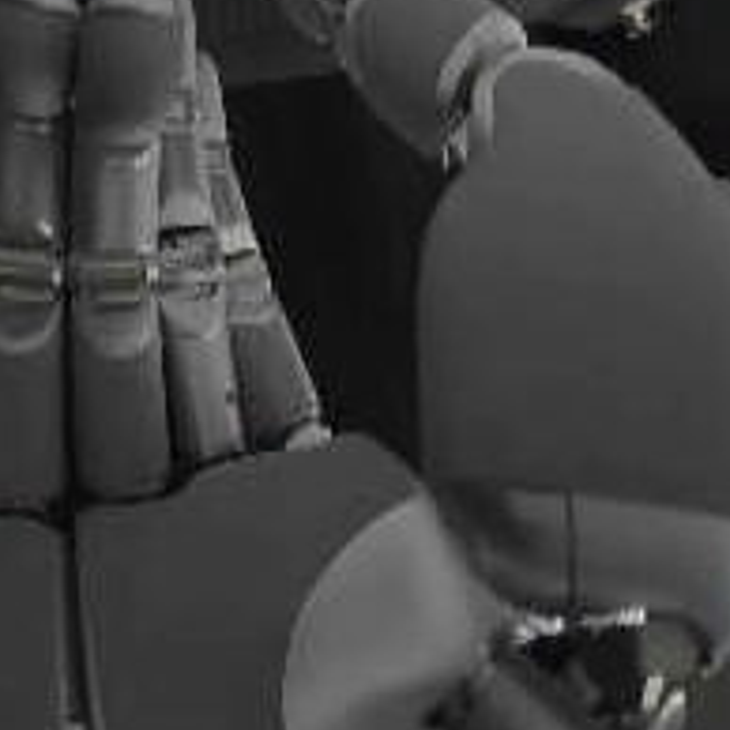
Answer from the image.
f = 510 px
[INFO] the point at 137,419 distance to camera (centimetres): 8.6
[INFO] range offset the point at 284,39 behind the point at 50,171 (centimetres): 17.6
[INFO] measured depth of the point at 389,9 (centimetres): 8.4
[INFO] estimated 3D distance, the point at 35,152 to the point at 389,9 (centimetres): 6.9
